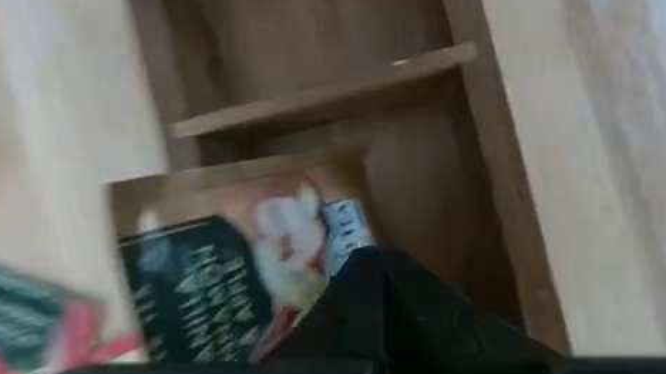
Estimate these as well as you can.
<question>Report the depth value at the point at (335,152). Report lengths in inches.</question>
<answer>Maybe 5 inches.</answer>
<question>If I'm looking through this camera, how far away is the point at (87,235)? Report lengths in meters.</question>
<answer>Estimated at 0.15 meters.</answer>
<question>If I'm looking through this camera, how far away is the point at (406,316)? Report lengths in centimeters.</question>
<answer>Around 8 centimeters.</answer>
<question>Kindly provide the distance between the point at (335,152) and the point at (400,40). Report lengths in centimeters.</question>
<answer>I'd say 4 centimeters.</answer>
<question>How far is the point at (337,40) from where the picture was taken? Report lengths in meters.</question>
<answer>Close to 0.14 meters.</answer>
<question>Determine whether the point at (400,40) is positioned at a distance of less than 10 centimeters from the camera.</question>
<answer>no</answer>
